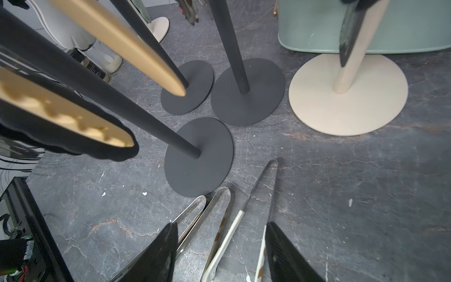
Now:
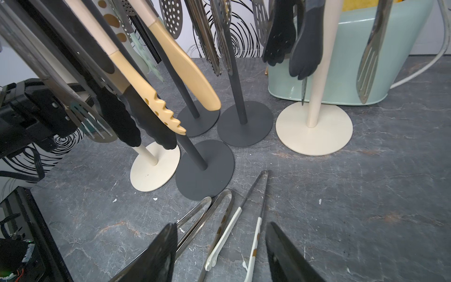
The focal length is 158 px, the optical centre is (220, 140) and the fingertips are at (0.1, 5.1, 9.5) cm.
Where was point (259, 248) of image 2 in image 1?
[265, 265]
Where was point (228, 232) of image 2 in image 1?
[229, 239]
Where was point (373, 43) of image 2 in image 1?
out of view
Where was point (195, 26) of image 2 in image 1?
out of view
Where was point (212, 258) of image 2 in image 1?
[211, 270]
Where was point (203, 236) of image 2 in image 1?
[200, 241]
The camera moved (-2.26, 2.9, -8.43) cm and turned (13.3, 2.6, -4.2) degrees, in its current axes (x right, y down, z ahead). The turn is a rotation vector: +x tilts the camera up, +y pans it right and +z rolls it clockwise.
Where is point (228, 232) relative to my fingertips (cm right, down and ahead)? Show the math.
In image 1: (229, 239)
Lens distortion: small
Corrected for the turn = (229, 239) rotated by (-13.3, -2.6, 4.2) degrees = (213, 300)
Shift in y = 300 - 232 = 68 px
Pixels from centre = 300 - 140 = 160 px
Depth = (focal length · move down - pixels from centre · move ahead) / shift = (158 · 2.9 - 160 · (-8.43)) / 68 = (458.2 - (-1348.8)) / 68 = 1807 / 68 = 26.6 cm
Right of the camera ≈ 1.4 cm
Down from the camera ≈ 14.5 cm
From the fingertips = (right, down, depth) - fingertips = (1.4, 14.5, 26.6) - (0.1, 5.1, 9.5) = (1.3, 9.4, 17.1) cm
Would the fingertips close on that exact spot? no
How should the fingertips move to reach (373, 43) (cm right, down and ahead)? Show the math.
In image 1: out of view, so can't triangulate
Depth ≈ 15.8 cm
Right of the camera ≈ 15.3 cm
Down from the camera ≈ -9.0 cm
From the fingertips = (right, down, depth) - fingertips = (15.3, -9.0, 15.8) - (0.1, 5.1, 9.5) = (15.2, -14.1, 6.3) cm
Would the fingertips close on that exact spot? no
